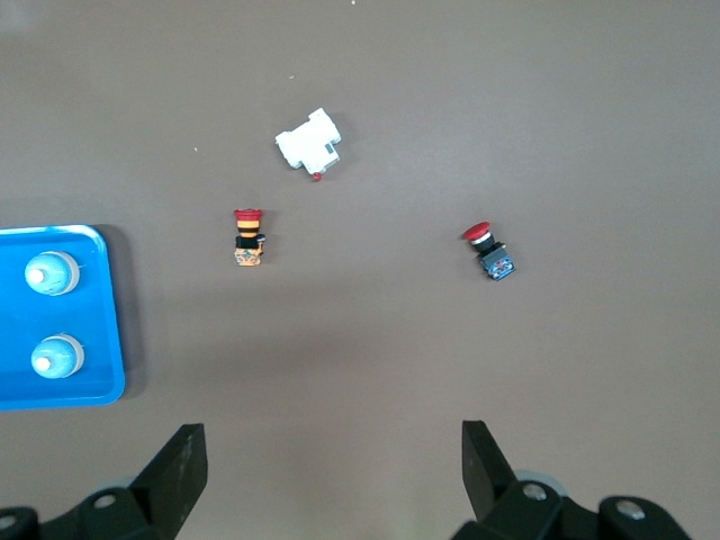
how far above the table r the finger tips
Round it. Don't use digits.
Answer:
Forty-seven centimetres
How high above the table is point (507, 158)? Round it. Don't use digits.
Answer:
Zero centimetres
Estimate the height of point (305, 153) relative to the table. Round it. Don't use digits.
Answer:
Four centimetres
